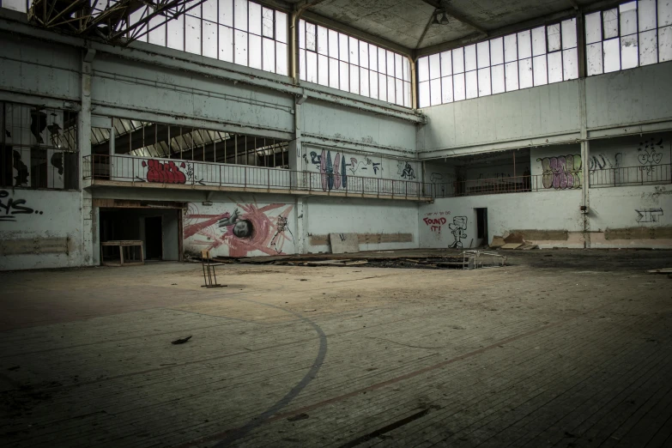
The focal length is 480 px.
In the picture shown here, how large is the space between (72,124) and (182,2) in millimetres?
6210

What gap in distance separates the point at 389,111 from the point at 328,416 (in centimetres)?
2905

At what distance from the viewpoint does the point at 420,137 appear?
33094 mm

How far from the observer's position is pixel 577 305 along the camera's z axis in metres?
6.56

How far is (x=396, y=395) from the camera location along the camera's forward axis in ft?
10.3

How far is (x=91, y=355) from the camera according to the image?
14.0ft

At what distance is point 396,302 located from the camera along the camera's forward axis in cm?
717

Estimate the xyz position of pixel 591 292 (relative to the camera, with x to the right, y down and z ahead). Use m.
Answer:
(4.15, 1.11, 7.80)

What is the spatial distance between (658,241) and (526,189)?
8.69m

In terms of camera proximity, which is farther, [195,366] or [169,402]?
[195,366]

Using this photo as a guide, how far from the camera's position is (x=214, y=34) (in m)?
22.2

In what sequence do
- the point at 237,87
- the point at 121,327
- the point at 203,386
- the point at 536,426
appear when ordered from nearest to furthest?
the point at 536,426
the point at 203,386
the point at 121,327
the point at 237,87

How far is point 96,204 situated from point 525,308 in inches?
671

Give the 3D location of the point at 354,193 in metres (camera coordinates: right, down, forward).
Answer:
(1.03, -1.75, 27.50)

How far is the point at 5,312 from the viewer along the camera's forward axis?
6.79m

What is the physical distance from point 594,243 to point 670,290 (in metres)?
20.2

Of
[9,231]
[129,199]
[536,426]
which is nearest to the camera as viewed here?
[536,426]

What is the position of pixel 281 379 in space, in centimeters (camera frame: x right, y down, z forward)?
(-40, 114, 351)

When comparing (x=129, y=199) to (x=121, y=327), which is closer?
(x=121, y=327)

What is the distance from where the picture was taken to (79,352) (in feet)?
14.5

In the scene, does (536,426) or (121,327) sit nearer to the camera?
(536,426)

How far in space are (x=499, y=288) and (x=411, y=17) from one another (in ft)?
77.4

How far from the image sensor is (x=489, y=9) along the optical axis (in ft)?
88.4
